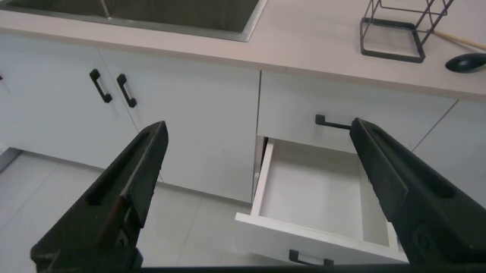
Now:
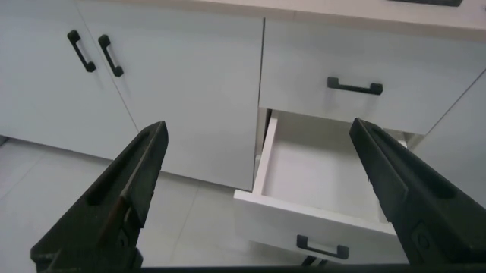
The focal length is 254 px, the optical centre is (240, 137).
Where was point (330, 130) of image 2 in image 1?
[322, 149]
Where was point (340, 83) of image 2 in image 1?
[326, 120]
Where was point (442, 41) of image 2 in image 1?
[408, 93]
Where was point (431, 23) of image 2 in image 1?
[398, 81]
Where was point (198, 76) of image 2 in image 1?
[204, 109]
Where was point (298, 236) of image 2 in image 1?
[290, 250]
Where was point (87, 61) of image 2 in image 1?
[105, 93]
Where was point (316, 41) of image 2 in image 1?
[305, 88]
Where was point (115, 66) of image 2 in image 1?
[130, 98]
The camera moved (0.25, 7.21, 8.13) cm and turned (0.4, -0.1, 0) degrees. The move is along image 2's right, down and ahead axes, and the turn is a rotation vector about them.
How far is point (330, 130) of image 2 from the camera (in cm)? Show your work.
In image 1: (322, 149)
Lens distortion: small
Corrected for the turn = (322, 149) rotated by (-0.4, 0.1, 0) degrees = (323, 151)
Shift in y = 151 - 130 = 21 px
Pixels from centre = 151 - 137 = 14 px
Depth = (focal length * move down - pixels from centre * move ahead) / shift = (254 * 7.21 - 14 * 8.13) / 21 = (1831.34 - 113.82) / 21 = 1717.52 / 21 = 81.8 cm
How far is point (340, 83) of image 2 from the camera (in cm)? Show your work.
In image 1: (326, 120)
Lens distortion: small
Corrected for the turn = (326, 120) rotated by (-0.4, 0.1, 0) degrees = (326, 122)
Shift in y = 122 - 83 = 39 px
Pixels from centre = 122 - 137 = -15 px
Depth = (focal length * move down - pixels from centre * move ahead) / shift = (254 * 7.21 - (-15) * 8.13) / 39 = (1831.34 - (-121.95)) / 39 = 1953.29 / 39 = 50.1 cm
